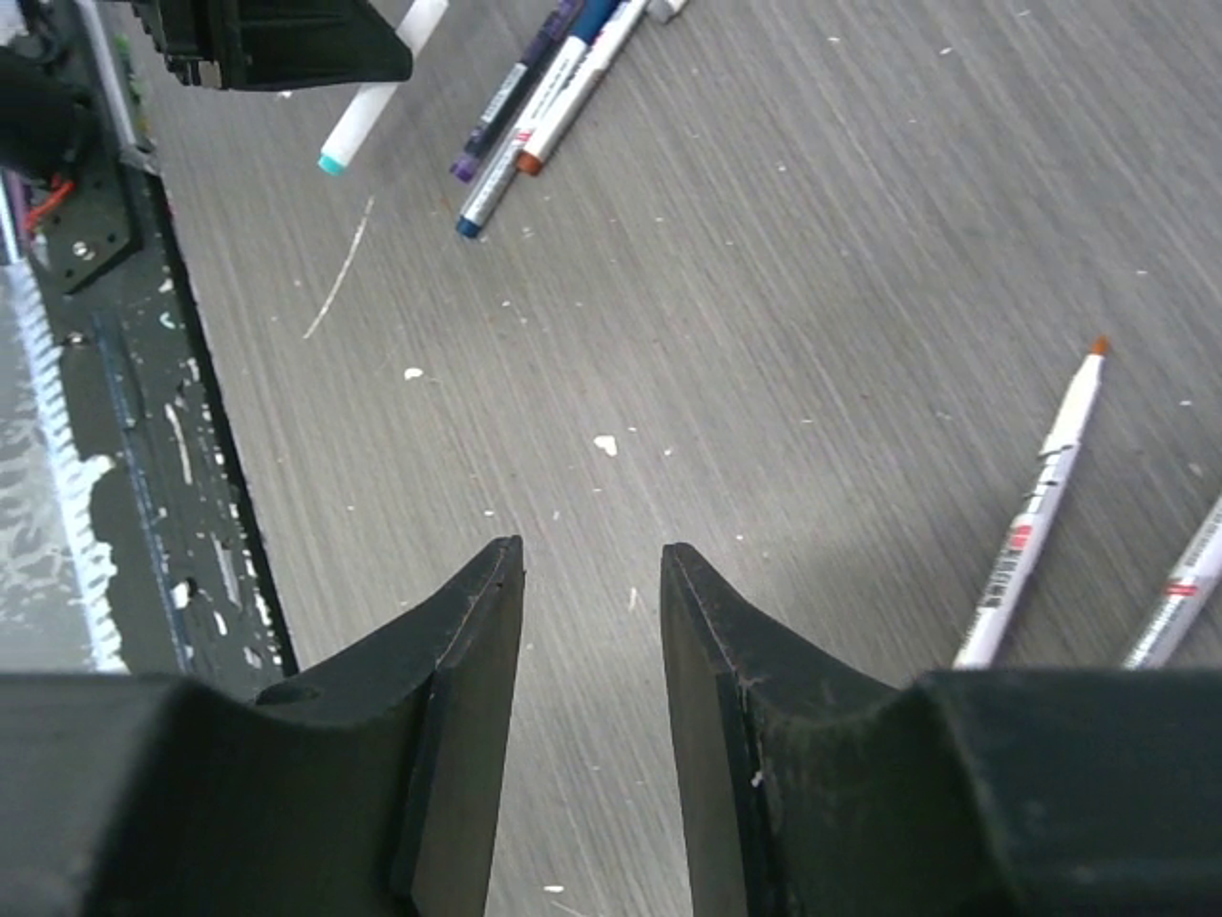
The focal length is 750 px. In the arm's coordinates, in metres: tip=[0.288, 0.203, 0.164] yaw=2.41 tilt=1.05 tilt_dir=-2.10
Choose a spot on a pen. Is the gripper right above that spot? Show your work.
Pen: pixel (1028, 530)
Going straight down, the gripper lands at: (729, 564)
Gap right in the picture ~ 0.103 m
Gap up in the picture ~ 0.010 m
Picture right, in the arm's axes = (cos(yaw), sin(yaw)) = (cos(2.41), sin(2.41)) = (-0.744, 0.668)
Picture up, in the arm's axes = (-sin(yaw), cos(yaw)) = (-0.668, -0.744)
Move = gap right * picture right + gap up * picture up = 0.103 * (-0.744, 0.668) + 0.010 * (-0.668, -0.744) = (-0.083, 0.061) m
New position = tip + move = (0.288, 0.203) + (-0.083, 0.061) = (0.205, 0.264) m
Distance to move = sqrt((-0.083)**2 + 0.061**2) = 0.103 m
Lined up (within 0.02 m)? 0.103 >= 0.02, so no
